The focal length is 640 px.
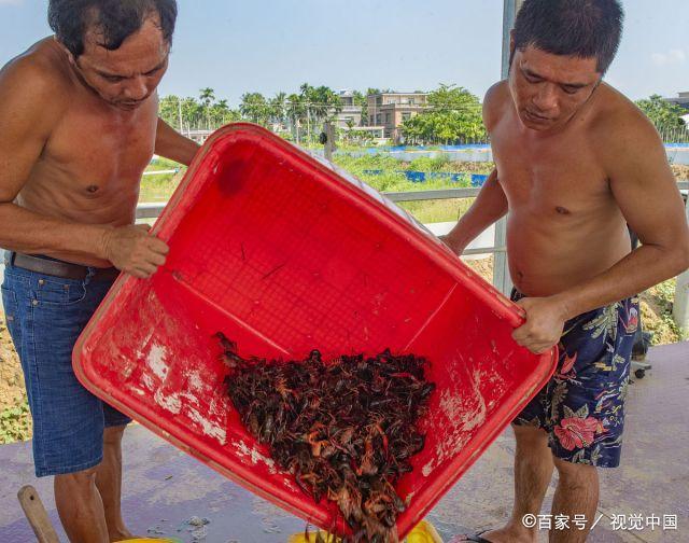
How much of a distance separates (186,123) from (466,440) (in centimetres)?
941

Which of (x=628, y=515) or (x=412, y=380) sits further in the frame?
(x=628, y=515)

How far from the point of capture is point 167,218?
5.59 ft

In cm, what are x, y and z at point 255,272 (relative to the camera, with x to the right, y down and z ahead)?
(-32, 0, 235)

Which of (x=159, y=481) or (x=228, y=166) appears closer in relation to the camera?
(x=228, y=166)

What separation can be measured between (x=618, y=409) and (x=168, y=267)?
1581mm

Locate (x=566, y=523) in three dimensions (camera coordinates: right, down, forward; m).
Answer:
(0.75, 0.85, 2.18)

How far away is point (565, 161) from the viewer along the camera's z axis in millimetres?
2047

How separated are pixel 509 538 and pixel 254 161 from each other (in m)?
1.76

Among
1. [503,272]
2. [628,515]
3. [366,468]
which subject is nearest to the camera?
[366,468]

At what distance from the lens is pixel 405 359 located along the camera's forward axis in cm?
229

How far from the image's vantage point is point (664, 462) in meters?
3.23

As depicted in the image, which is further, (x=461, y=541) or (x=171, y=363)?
(x=461, y=541)

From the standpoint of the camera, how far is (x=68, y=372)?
2004mm

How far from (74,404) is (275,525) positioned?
107 cm

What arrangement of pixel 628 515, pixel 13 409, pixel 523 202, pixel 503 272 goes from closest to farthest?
pixel 523 202, pixel 628 515, pixel 503 272, pixel 13 409

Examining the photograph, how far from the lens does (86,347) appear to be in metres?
1.61

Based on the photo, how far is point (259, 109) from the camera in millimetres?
9648

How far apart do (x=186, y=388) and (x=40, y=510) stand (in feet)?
1.72

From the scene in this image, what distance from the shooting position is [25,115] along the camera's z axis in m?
1.78

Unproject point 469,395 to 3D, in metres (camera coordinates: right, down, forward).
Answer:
(0.39, 0.38, 1.98)

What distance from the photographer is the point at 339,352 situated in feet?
7.88

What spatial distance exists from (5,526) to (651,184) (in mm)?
2750
